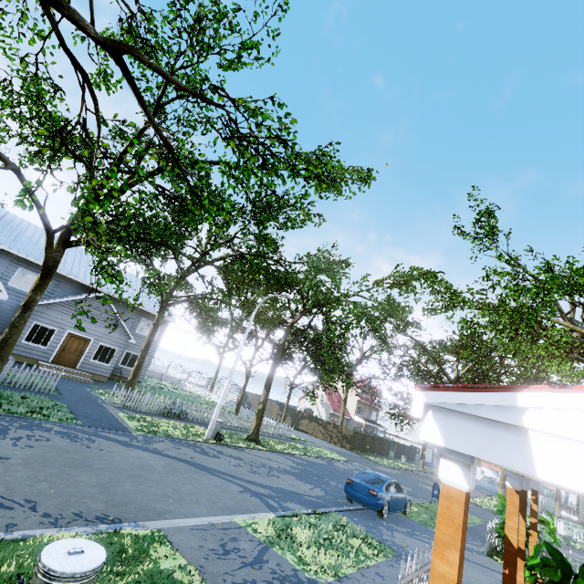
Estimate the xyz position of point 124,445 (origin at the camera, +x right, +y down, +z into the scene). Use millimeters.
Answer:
(-6093, 5595, 10625)

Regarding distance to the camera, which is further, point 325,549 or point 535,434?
point 325,549

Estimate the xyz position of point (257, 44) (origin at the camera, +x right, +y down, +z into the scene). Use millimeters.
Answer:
(-1051, -7609, 8969)

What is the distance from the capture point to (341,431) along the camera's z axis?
35.6 metres

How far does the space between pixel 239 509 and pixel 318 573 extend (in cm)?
304

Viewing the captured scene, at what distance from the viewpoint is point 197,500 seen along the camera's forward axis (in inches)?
325

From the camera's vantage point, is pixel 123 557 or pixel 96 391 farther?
pixel 96 391

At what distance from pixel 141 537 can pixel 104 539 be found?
724 millimetres

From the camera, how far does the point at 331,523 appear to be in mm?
9492

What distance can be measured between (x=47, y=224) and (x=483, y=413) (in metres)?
14.3

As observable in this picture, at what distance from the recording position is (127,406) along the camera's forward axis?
1623 centimetres

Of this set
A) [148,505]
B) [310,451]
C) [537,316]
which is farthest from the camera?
[310,451]

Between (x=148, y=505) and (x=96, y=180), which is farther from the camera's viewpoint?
(x=148, y=505)

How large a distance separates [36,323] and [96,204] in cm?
1754

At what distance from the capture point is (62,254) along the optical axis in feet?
39.1

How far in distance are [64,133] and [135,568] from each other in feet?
47.9

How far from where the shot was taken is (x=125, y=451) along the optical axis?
33.2ft

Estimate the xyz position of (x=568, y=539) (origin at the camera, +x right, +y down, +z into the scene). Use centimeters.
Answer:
(2167, 1945, 2292)

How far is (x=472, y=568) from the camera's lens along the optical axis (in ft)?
32.2

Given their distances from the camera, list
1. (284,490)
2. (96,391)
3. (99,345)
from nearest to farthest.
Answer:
(284,490) → (96,391) → (99,345)

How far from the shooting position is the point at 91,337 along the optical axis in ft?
68.1

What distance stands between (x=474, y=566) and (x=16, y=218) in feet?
114

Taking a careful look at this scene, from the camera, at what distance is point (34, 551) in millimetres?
4348
